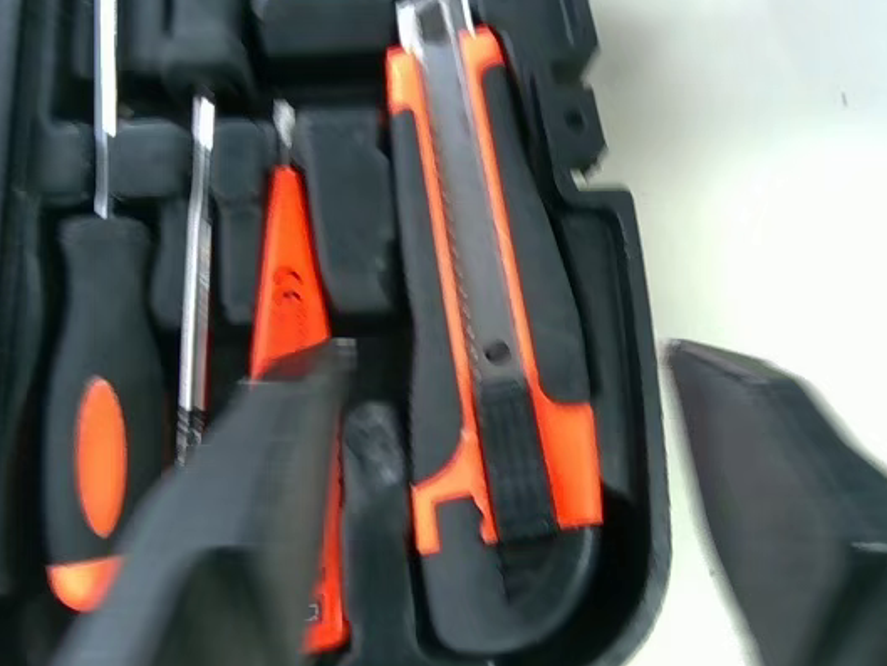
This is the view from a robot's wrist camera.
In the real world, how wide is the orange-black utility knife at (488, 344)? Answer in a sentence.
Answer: A grasp on the orange-black utility knife at (488, 344) requires a jaw opening of about 1.4 in.
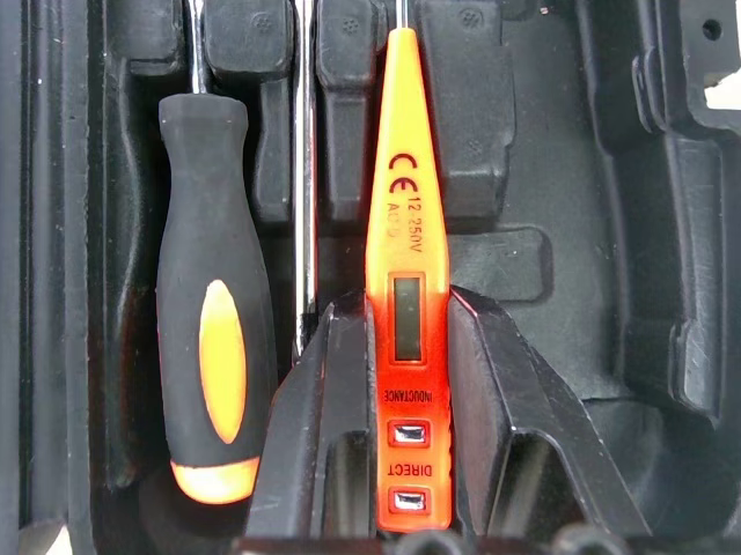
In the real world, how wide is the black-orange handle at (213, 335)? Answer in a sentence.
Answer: A grasp on the black-orange handle at (213, 335) requires a jaw opening of about 0.8 in.
